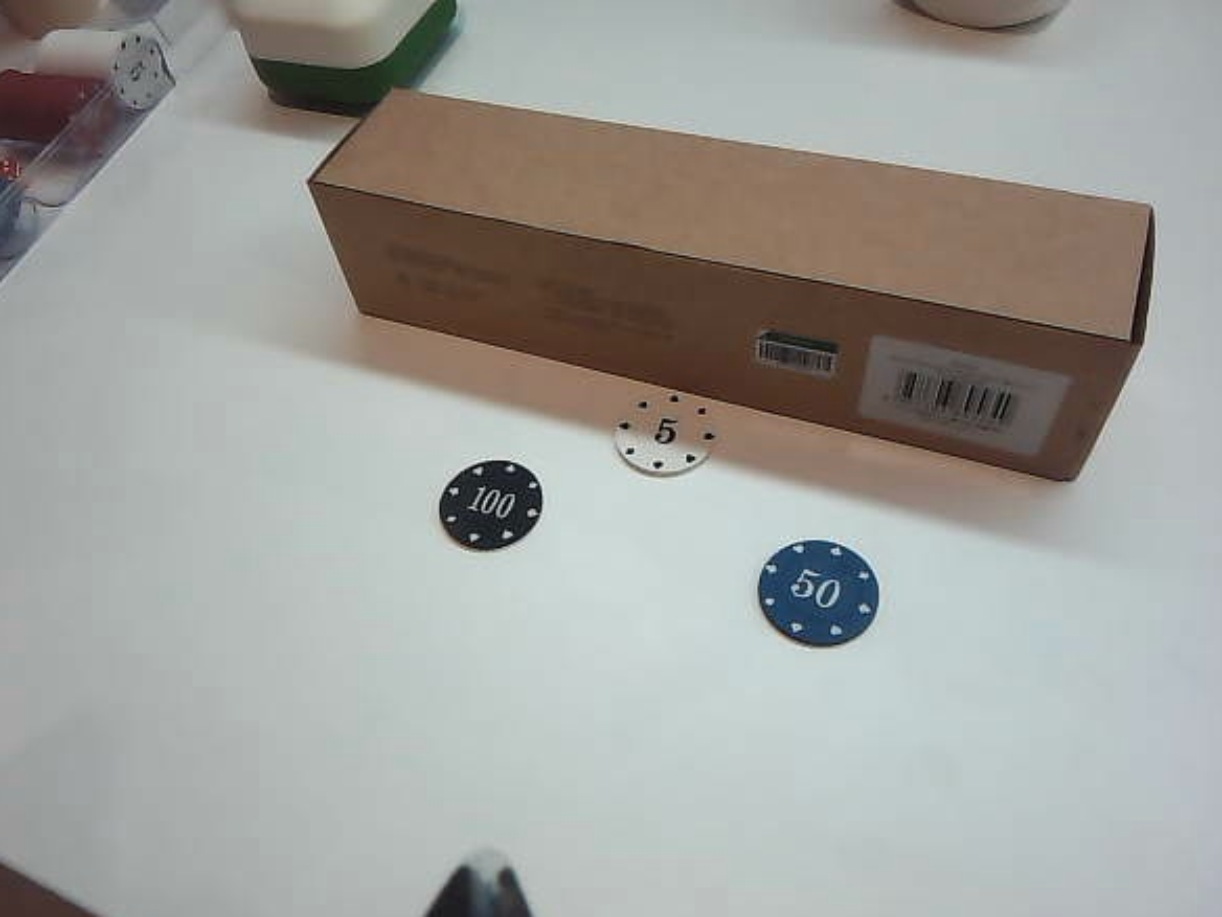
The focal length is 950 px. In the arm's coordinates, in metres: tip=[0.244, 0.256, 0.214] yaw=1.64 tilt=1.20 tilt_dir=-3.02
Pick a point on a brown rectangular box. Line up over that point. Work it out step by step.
Brown rectangular box: pixel (729, 233)
Where the gripper would land: below the picture
Gap right in the picture ≈ 0.042 m
Gap up in the picture ≈ 0.237 m
Picture right, in the arm's axes = (cos(yaw), sin(yaw)) = (cos(1.64), sin(1.64)) = (-0.069, 0.998)
Picture up, in the arm's axes = (-sin(yaw), cos(yaw)) = (-0.998, -0.069)
Move = gap right * picture right + gap up * picture up = 0.042 * (-0.069, 0.998) + 0.237 * (-0.998, -0.069) = (-0.239, 0.026) m
Target = tip + move = (0.244, 0.256) + (-0.239, 0.026) = (0.005, 0.282) m
Length of the move = sqrt((-0.239)^2 + 0.026^2) = 0.240 m
Lined up before moving (within 0.02 m)? 0.240 >= 0.02, so no
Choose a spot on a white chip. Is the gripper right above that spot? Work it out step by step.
White chip: pixel (666, 436)
Where the gripper would land: below the picture
Gap right in the picture ≈ 0.016 m
Gap up in the picture ≈ 0.207 m
Picture right, in the arm's axes = (cos(yaw), sin(yaw)) = (cos(1.64), sin(1.64)) = (-0.069, 0.998)
Picture up, in the arm's axes = (-sin(yaw), cos(yaw)) = (-0.998, -0.069)
Move = gap right * picture right + gap up * picture up = 0.016 * (-0.069, 0.998) + 0.207 * (-0.998, -0.069) = (-0.208, 0.002) m
Target = tip + move = (0.244, 0.256) + (-0.208, 0.002) = (0.036, 0.258) m
Length of the move = sqrt((-0.208)^2 + 0.002^2) = 0.208 m
Lined up (within 0.02 m)? 0.208 >= 0.02, so no
